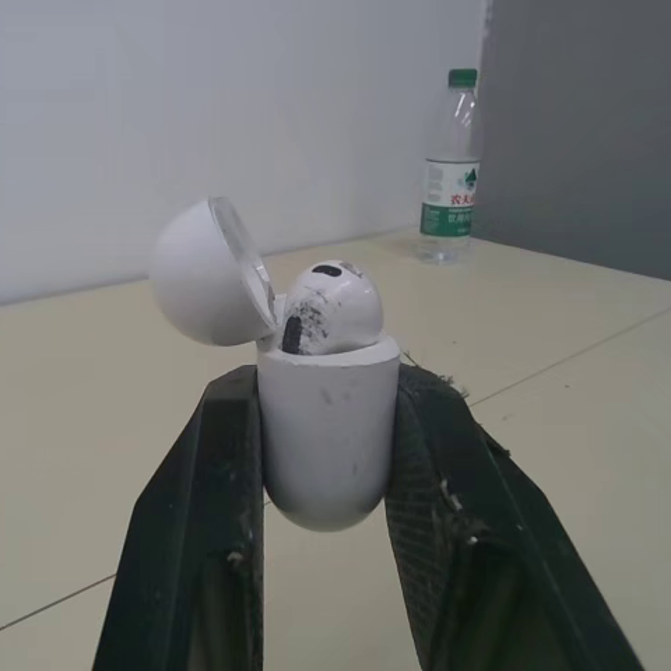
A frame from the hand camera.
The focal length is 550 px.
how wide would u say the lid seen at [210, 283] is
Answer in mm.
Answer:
16 mm.
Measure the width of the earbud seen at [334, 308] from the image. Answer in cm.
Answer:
1.3 cm.
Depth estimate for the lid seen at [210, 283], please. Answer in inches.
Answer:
2.8 in.
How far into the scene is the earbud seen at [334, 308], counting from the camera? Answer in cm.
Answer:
7.5 cm.
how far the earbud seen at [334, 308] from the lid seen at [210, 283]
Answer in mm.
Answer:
17 mm.
